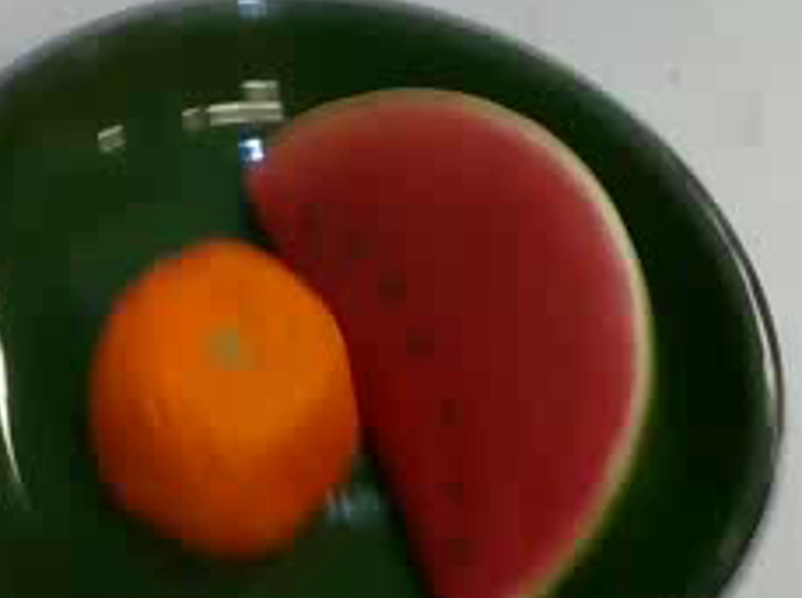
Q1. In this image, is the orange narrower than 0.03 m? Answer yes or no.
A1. no

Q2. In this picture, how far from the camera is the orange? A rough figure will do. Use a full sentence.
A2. The depth at the orange is 0.48 m.

